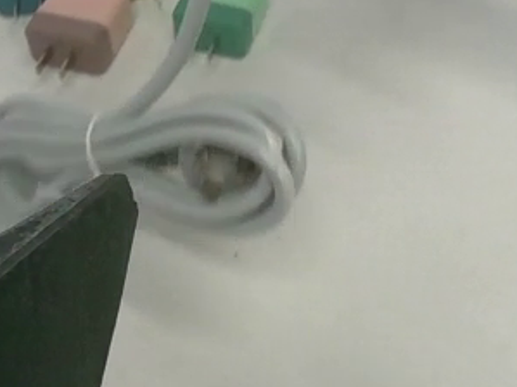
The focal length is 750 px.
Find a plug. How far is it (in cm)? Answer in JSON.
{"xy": [78, 30], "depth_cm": 38.5}
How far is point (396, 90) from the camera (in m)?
0.407
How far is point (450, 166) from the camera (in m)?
0.374
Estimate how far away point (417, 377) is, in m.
0.301
